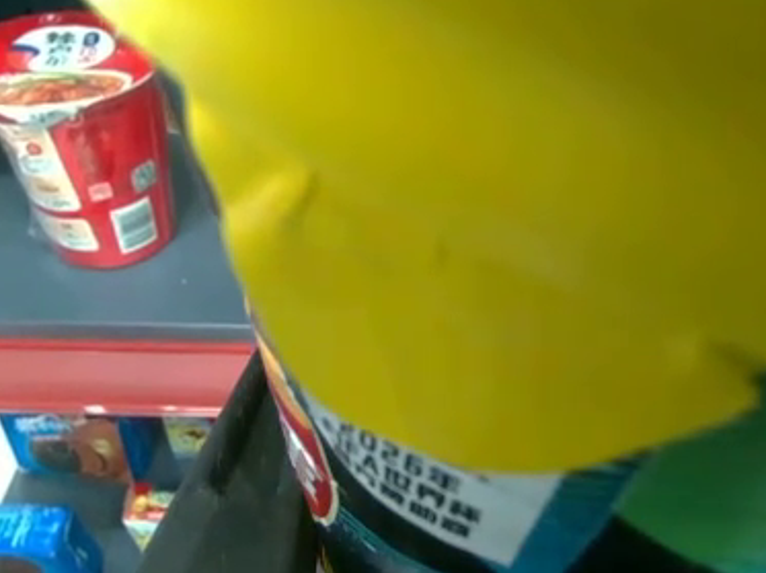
Prompt: Give me the width of the noodle cup at (x=58, y=85), please. (Unit: cm)
Response: about 7.8 cm

